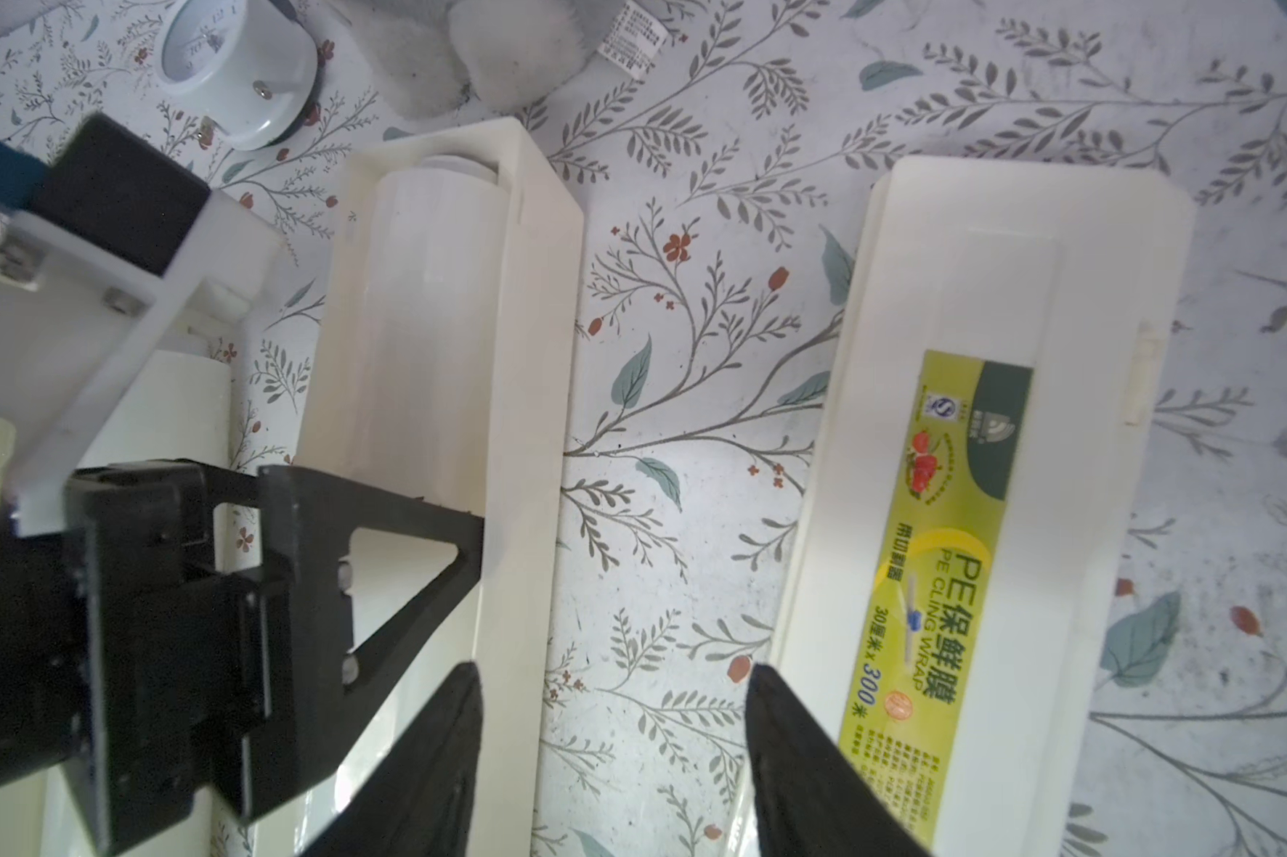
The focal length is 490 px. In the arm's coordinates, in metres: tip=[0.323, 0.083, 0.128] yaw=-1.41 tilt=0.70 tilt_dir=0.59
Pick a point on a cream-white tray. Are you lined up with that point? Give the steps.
Cream-white tray: pixel (532, 368)
Spot straight below the gripper: (708, 593)
Offset right in the image ≈ -0.064 m
Offset up in the image ≈ 0.086 m
Image right, in the arm's axes = (cos(yaw), sin(yaw)) = (cos(-1.41), sin(-1.41)) = (0.160, -0.987)
Image up, in the arm's axes = (-sin(yaw), cos(yaw)) = (0.987, 0.160)
Move = offset right × image right + offset up × image up = -0.064 × (0.160, -0.987) + 0.086 × (0.987, 0.160) = (0.075, 0.077) m
Target = tip + move = (0.323, 0.083) + (0.075, 0.077) = (0.398, 0.160) m
Distance to move = √(0.075² + 0.077²) = 0.107 m
Lined up (within 0.02 m)? 0.107 ≥ 0.02, so no
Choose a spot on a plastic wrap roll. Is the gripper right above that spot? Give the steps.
Plastic wrap roll: pixel (433, 293)
Spot straight below the gripper: (708, 593)
Offset right in the image ≈ -0.095 m
Offset up in the image ≈ 0.111 m
Image right, in the arm's axes = (cos(yaw), sin(yaw)) = (cos(-1.41), sin(-1.41)) = (0.160, -0.987)
Image up, in the arm's axes = (-sin(yaw), cos(yaw)) = (0.987, 0.160)
Move = offset right × image right + offset up × image up = -0.095 × (0.160, -0.987) + 0.111 × (0.987, 0.160) = (0.094, 0.112) m
Target = tip + move = (0.323, 0.083) + (0.094, 0.112) = (0.417, 0.195) m
Distance to move = √(0.094² + 0.112²) = 0.146 m
Lined up (within 0.02 m)? 0.146 ≥ 0.02, so no
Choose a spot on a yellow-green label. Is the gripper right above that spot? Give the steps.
Yellow-green label: pixel (977, 482)
Spot straight below the gripper: (708, 593)
Offset right in the image ≈ 0.089 m
Offset up in the image ≈ 0.041 m
Image right, in the arm's axes = (cos(yaw), sin(yaw)) = (cos(-1.41), sin(-1.41)) = (0.160, -0.987)
Image up, in the arm's axes = (-sin(yaw), cos(yaw)) = (0.987, 0.160)
Move = offset right × image right + offset up × image up = 0.089 × (0.160, -0.987) + 0.041 × (0.987, 0.160) = (0.055, -0.081) m
Target = tip + move = (0.323, 0.083) + (0.055, -0.081) = (0.378, 0.002) m
Distance to move = √(0.055² + (-0.081)²) = 0.098 m
Lined up (within 0.02 m)? 0.098 ≥ 0.02, so no
